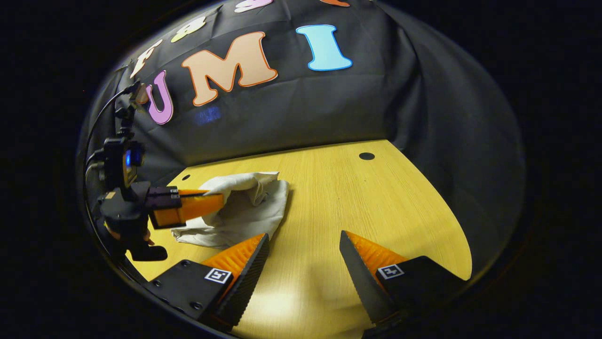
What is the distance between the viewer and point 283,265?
0.233 metres

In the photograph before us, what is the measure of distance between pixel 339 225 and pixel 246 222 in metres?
0.205

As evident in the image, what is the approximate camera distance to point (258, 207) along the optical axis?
1.113 feet

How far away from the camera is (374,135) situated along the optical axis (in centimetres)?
58.2

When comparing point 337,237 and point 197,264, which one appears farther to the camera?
point 337,237

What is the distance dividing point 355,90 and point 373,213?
47.6 cm

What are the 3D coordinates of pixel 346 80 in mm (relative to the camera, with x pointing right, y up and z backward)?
(162, 381, -431)

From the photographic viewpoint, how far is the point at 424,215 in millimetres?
249

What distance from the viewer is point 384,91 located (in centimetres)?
44.0

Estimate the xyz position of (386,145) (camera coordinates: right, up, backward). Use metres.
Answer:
(0.355, 0.130, -0.552)

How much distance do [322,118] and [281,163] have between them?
0.834 ft

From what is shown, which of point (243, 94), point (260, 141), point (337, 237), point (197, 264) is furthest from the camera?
point (260, 141)

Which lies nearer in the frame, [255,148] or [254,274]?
[254,274]

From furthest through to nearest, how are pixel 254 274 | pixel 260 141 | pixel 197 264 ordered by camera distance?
1. pixel 260 141
2. pixel 254 274
3. pixel 197 264

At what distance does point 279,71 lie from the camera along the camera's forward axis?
0.422m

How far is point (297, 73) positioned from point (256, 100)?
0.647ft

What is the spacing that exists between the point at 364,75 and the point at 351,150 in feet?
1.143

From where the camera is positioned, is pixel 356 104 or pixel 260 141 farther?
pixel 260 141

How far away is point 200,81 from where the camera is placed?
0.397 metres

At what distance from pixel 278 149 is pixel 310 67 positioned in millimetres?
416

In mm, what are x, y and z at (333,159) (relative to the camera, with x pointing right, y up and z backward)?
(113, 56, -531)

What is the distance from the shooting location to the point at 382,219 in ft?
0.921

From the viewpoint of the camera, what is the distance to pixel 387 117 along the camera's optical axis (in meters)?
0.515
